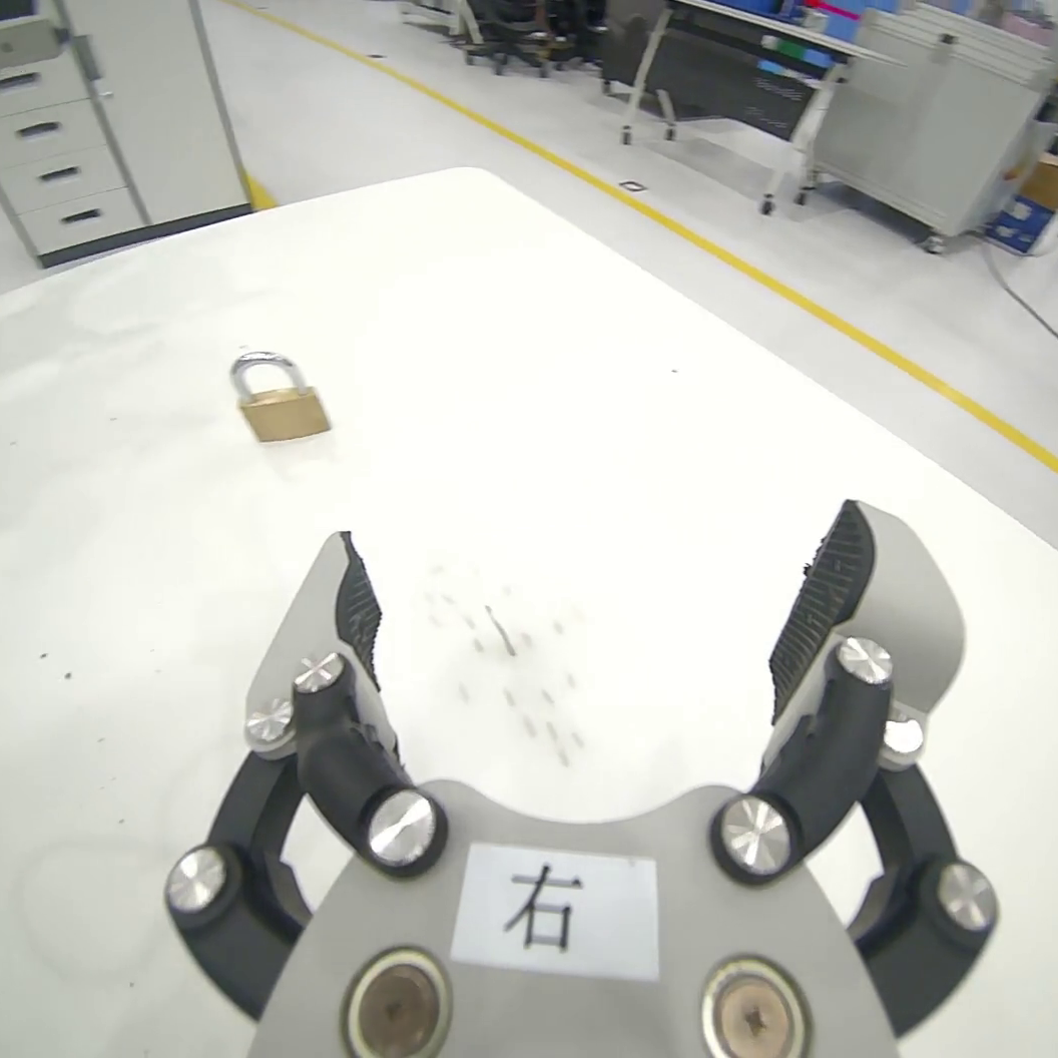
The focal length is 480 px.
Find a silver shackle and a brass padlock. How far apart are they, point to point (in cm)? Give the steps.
Silver shackle: pixel (281, 362), depth: about 29.6 cm
Brass padlock: pixel (277, 413), depth: about 29.5 cm
Difference in the image plane: about 3.2 cm
Depth difference = 29.6 - 29.5 = 0.1 cm
Straight-line distance = sqrt(difference in the image plane^2 + depth difference^2) = sqrt(3.2^2 + 0.1^2) = 3.2 cm
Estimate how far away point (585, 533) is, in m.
0.28
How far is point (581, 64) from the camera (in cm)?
369.7
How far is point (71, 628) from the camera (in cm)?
22.9
